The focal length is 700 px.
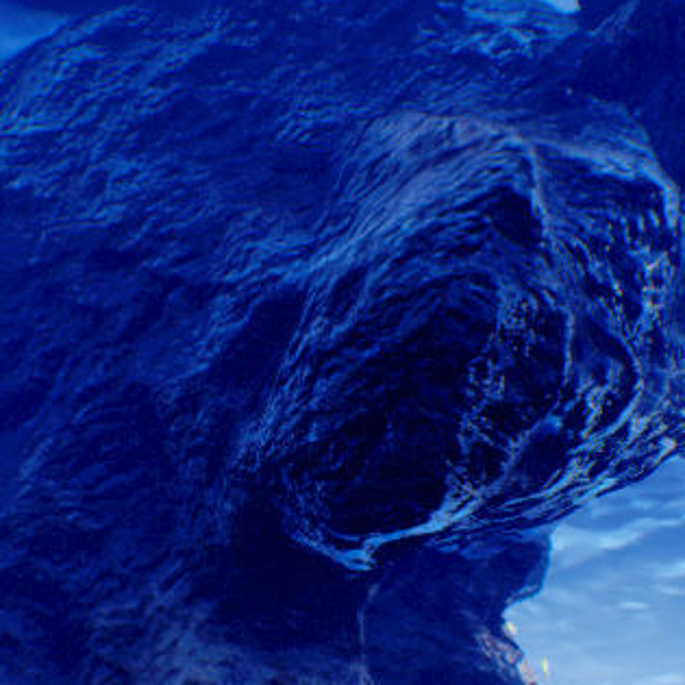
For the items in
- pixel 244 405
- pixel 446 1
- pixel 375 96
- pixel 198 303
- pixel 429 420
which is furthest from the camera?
pixel 446 1

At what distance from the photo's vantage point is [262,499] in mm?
3740

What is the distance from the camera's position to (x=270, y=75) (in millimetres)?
5902

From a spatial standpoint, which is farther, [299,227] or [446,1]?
[446,1]

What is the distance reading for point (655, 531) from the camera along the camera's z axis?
1455 cm

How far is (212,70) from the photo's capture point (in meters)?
5.89

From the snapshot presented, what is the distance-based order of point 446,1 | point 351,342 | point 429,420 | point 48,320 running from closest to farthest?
point 429,420 < point 351,342 < point 48,320 < point 446,1

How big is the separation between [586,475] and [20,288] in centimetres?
435

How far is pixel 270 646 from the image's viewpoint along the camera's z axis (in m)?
3.89

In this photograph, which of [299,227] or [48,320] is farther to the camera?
[48,320]

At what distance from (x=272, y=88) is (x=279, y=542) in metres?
3.69

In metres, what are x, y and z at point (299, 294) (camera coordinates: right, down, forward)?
(-0.29, -0.26, 4.49)

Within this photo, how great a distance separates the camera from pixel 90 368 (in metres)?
5.10

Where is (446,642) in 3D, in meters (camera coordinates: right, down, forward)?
(0.80, 2.30, 5.11)

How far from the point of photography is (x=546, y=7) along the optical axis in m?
6.17

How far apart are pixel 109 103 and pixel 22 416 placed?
8.47ft

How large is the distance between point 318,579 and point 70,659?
1.85 m

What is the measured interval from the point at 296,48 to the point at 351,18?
482 millimetres

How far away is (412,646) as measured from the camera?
5038 millimetres

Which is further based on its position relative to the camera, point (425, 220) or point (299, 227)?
point (299, 227)

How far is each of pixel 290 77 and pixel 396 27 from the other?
876 millimetres

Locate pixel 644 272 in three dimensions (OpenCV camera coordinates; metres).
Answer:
(1.81, -0.36, 4.66)

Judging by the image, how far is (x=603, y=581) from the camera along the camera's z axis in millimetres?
17120
